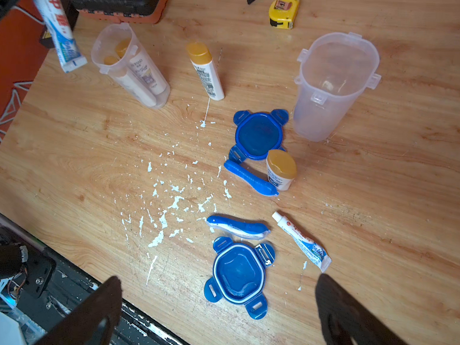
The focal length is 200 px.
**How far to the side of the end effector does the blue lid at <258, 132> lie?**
right: 7.0cm

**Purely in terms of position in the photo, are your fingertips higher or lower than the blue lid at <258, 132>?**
lower

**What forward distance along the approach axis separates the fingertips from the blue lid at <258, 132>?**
30.3cm

